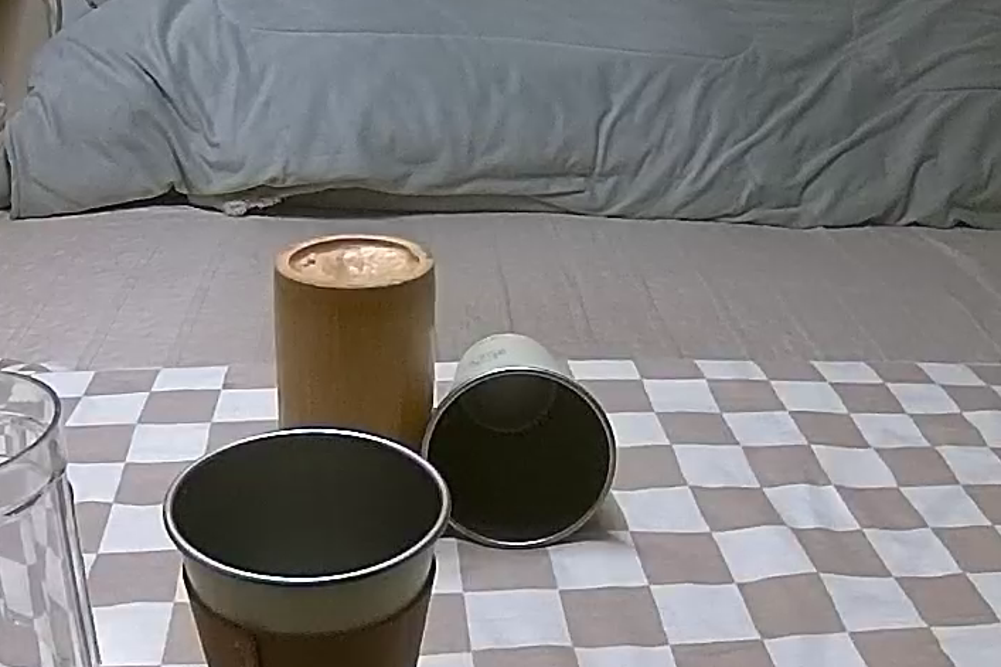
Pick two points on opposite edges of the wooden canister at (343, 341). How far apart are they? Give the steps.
Real span: about 6.7 cm
Opposite edges: (275, 341), (433, 341)
Span in pixels = 433 - 275 = 158 px
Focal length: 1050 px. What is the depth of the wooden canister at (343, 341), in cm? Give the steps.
Depth = focal length * real span / span in pixels = 1050 * 6.7 / 158 = 44.5 cm
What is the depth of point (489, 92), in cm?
108.4
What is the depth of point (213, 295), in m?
0.909
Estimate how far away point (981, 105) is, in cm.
110.3
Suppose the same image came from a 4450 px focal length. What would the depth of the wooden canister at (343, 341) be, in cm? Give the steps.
Depth = focal length * real span / span in pixels = 4450 * 6.7 / 158 = 188.7 cm
